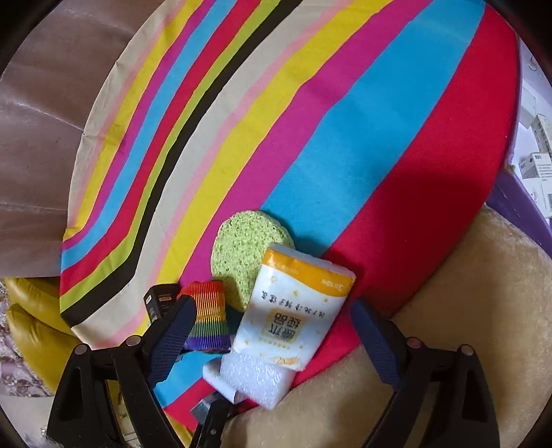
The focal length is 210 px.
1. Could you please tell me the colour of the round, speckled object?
Light green
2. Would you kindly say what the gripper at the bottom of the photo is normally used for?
It is normally used for grasping and picking up objects.
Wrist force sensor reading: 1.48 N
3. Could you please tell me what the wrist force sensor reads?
The wrist force sensor reads 1.48 N.
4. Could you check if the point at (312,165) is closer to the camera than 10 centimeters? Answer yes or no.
No
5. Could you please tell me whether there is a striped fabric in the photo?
Yes, there is
